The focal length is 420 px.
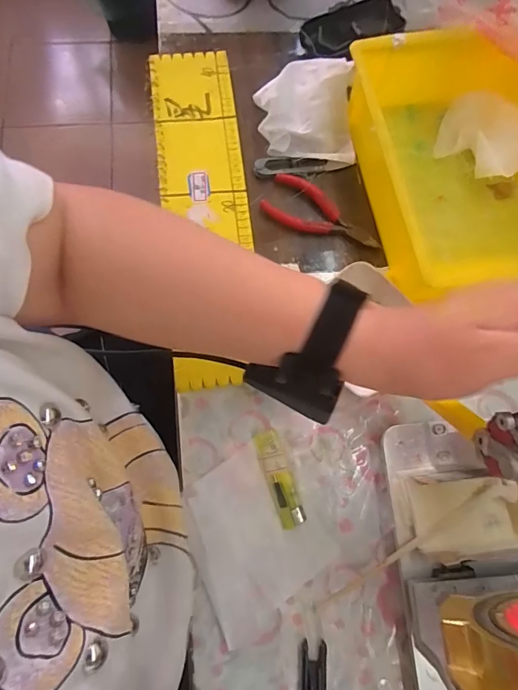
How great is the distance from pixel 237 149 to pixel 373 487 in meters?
0.336

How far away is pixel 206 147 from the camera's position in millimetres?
404

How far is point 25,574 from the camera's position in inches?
7.78

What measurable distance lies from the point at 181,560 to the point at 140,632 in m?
0.048

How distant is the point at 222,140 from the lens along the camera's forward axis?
407 mm

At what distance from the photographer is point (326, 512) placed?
0.336 m

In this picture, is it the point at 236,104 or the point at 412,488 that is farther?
the point at 236,104

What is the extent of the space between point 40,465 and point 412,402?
282mm

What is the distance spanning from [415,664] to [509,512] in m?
0.131

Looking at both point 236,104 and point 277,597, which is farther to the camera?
point 236,104

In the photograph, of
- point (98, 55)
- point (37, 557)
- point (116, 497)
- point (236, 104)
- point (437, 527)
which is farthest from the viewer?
point (98, 55)

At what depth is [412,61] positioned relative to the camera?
0.377 meters

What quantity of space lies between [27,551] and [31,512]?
1.04 inches

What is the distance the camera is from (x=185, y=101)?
0.417 metres

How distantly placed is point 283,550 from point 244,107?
0.423m

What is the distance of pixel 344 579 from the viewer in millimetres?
325

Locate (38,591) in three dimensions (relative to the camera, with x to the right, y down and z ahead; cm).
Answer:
(-10.7, 11.9, 20.1)

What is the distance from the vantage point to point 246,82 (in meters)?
0.441

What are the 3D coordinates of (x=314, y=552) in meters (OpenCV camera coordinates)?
(0.044, 0.163, 0.326)

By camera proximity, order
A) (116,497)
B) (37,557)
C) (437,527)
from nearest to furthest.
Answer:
(37,557), (116,497), (437,527)

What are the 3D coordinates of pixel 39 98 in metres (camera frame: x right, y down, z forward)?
(-0.740, -0.833, 1.401)

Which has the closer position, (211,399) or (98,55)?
(211,399)

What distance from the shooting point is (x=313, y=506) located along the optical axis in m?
0.336
